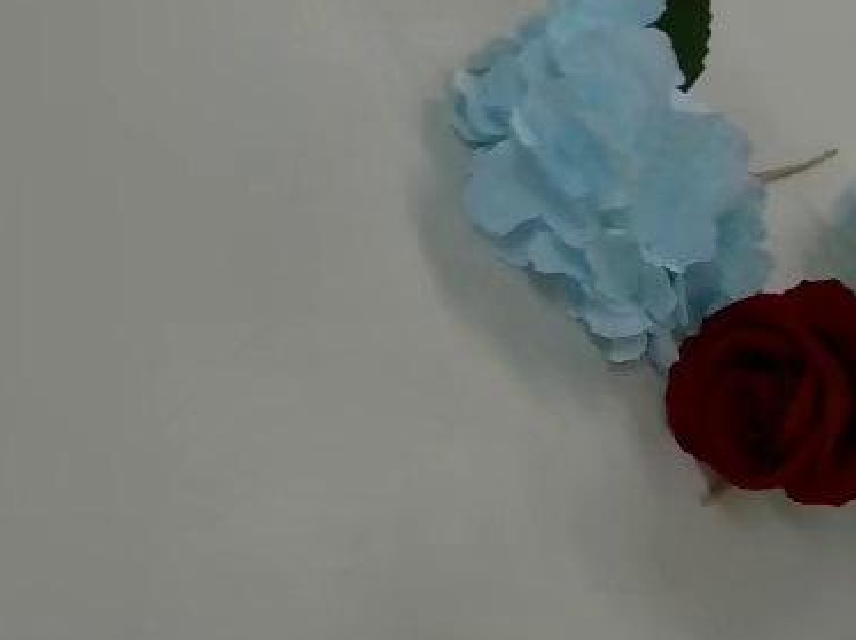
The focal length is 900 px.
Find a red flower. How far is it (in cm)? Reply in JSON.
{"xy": [802, 393], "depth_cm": 33.2}
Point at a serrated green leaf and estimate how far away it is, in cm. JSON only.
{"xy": [687, 19], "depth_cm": 37.6}
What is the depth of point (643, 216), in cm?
33.0
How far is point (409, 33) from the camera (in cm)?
39.6
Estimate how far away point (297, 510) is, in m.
0.280
